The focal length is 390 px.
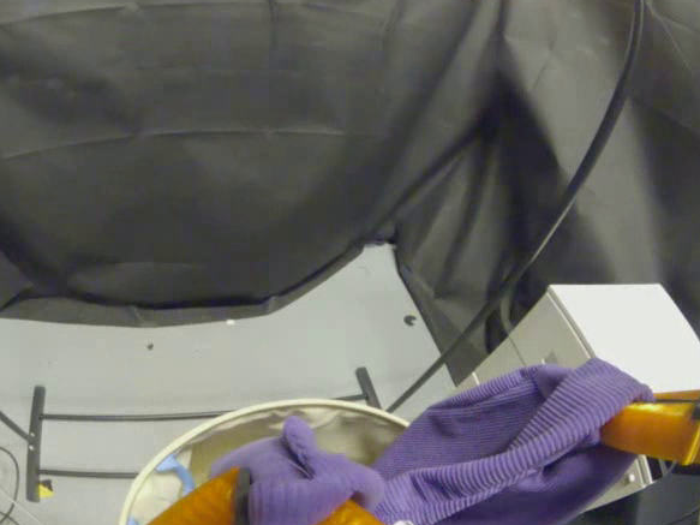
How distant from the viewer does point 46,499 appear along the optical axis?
445 mm

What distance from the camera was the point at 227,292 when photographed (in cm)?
107.4

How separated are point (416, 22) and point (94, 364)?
4.039 feet

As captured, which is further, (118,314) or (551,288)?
(118,314)

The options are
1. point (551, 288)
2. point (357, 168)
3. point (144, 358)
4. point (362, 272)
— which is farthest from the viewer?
point (362, 272)

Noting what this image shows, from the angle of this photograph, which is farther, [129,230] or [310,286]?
[310,286]

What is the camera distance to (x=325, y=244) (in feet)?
3.68

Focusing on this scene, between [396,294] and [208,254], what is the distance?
0.63m

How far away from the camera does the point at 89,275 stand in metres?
0.86

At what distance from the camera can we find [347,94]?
2.722 feet

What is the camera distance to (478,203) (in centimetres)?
116.6

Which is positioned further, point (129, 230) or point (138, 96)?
point (129, 230)

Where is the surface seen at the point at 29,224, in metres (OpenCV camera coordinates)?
(-0.775, -0.121, 0.697)

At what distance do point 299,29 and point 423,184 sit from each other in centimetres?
63.4

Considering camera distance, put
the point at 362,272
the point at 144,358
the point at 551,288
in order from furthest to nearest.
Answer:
the point at 362,272, the point at 144,358, the point at 551,288

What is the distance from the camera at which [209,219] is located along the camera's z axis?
0.91 meters

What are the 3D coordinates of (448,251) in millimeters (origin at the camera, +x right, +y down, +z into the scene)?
(335, -42, 1266)

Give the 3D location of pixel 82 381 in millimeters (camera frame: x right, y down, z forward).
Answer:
(-608, 322, 693)

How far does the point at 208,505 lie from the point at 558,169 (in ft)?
3.74

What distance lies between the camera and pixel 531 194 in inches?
39.52

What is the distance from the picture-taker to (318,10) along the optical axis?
0.66 meters

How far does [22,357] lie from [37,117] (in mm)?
689

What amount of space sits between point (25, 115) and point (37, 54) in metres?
0.17
